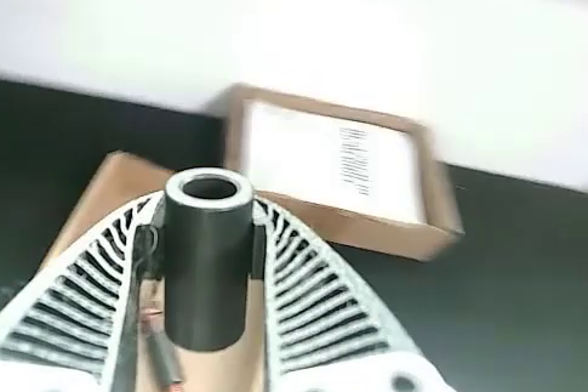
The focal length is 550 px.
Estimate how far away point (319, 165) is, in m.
0.471
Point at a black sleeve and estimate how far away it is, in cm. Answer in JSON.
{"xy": [207, 265], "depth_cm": 11.9}
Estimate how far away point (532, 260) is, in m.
0.504
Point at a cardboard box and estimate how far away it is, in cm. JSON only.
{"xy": [104, 186], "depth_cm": 42.2}
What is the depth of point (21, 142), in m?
0.470
